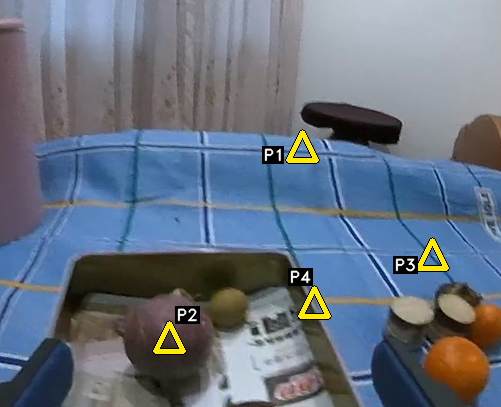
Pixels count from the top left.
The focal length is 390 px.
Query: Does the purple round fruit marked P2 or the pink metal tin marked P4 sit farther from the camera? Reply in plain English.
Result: The pink metal tin is the more distant one.
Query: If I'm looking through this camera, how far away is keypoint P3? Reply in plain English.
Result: It's roughly 0.377 m from the lens.
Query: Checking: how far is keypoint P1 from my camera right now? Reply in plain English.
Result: The depth is 0.475 m.
